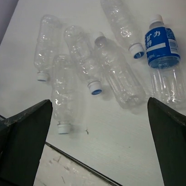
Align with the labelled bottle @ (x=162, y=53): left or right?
right
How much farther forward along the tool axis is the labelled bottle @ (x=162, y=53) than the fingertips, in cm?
17.7 cm
